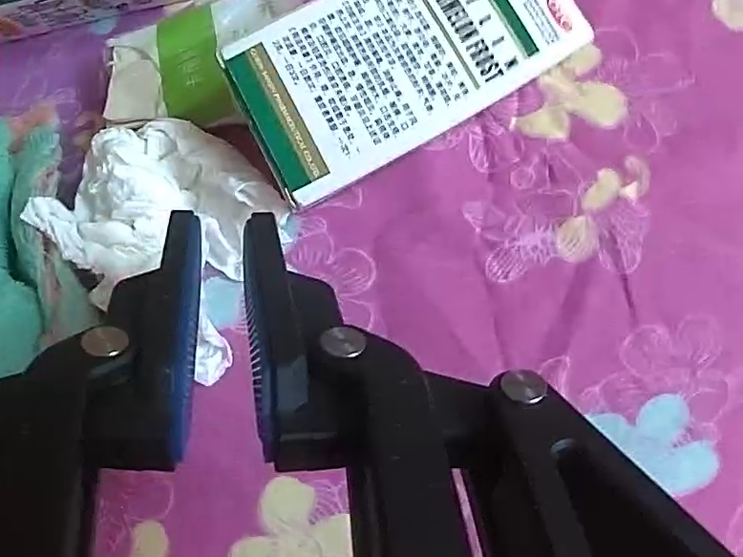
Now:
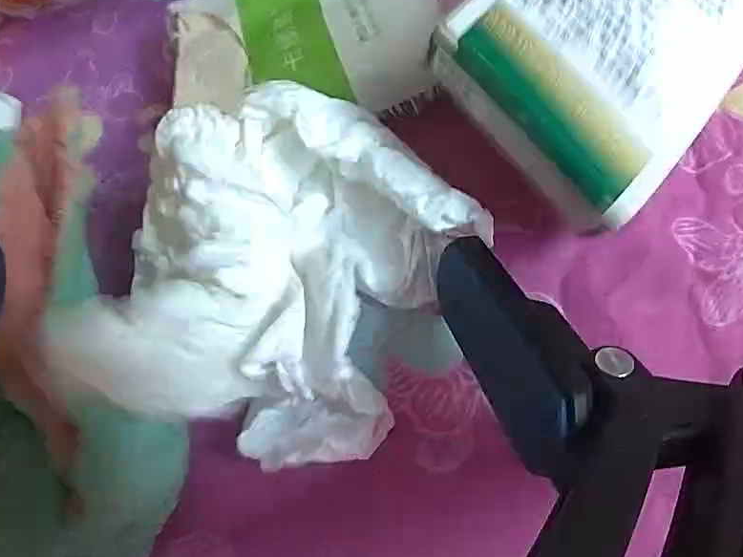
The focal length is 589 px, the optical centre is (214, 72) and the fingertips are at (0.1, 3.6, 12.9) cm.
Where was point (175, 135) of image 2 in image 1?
[105, 140]
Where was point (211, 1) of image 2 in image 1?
[139, 39]
